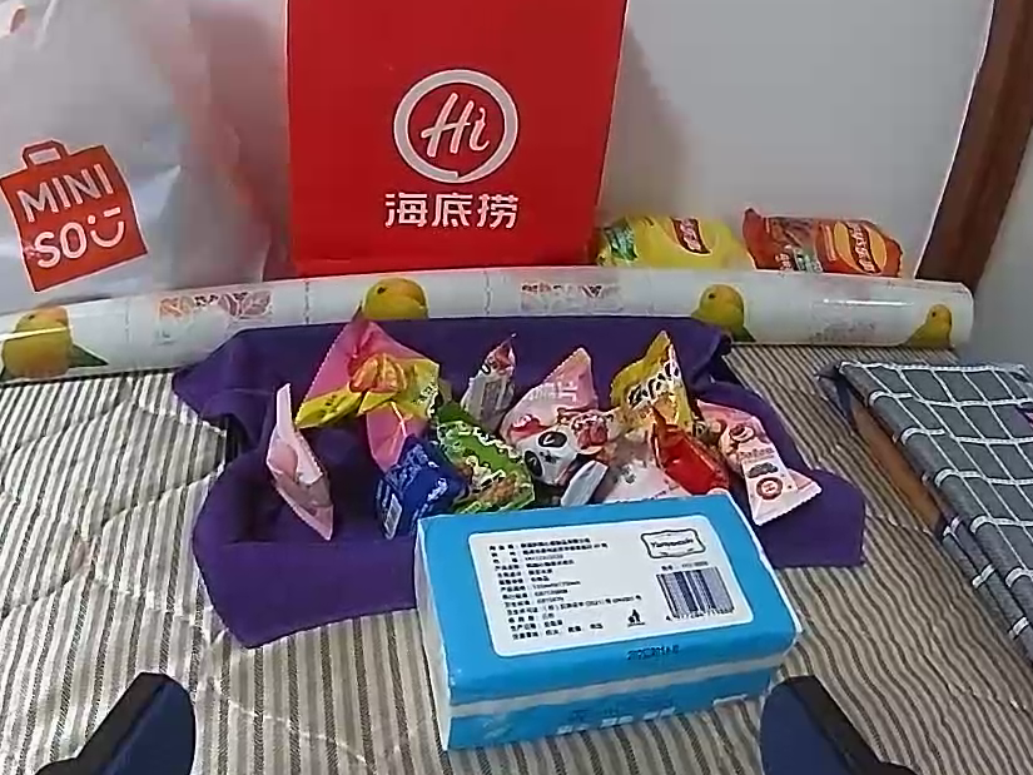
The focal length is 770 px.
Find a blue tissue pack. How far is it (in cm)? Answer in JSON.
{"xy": [602, 605], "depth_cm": 30.9}
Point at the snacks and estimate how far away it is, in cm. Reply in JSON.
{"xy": [517, 428], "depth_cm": 41.9}
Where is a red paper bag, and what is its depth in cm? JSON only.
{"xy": [453, 103], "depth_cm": 47.5}
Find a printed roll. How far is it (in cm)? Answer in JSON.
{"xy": [453, 309], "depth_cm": 51.6}
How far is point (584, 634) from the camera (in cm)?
29.8
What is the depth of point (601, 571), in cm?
32.3
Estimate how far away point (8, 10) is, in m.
0.320
